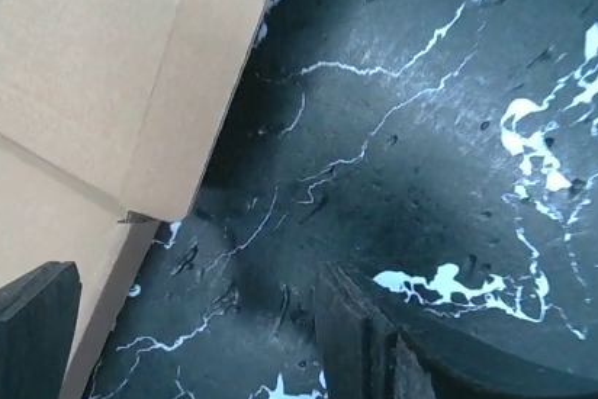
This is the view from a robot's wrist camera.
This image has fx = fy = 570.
**Question:** Am I, at my fingertips, closer than 5 cm to the plain brown corrugated-cardboard paper box @ <39, 21>? Answer yes or no.
**Answer:** No.

